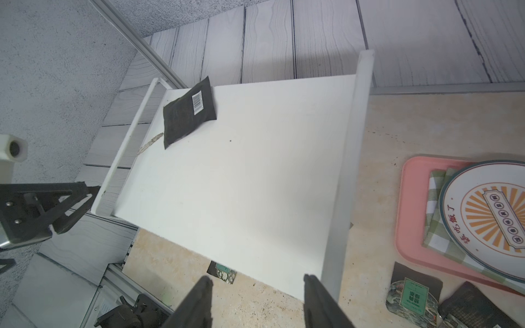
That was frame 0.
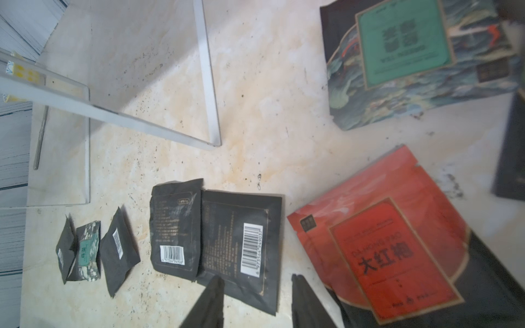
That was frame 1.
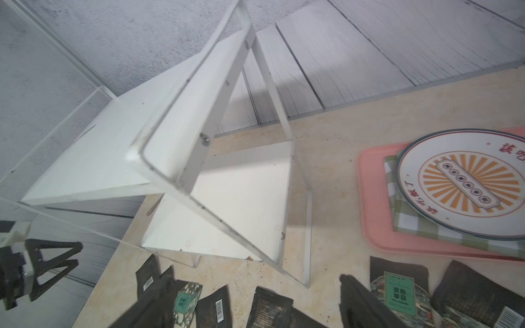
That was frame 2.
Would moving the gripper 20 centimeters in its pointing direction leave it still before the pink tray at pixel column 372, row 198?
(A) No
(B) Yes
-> (B)
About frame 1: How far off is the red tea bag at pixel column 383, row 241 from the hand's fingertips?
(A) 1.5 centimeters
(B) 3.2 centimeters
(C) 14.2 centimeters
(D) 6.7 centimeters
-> (D)
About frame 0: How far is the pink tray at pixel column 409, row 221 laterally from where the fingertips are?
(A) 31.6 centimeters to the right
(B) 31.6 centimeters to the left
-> (A)
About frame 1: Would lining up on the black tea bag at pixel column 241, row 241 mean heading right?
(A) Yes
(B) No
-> (B)
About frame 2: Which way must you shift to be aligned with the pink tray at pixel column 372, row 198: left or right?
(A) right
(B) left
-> (A)
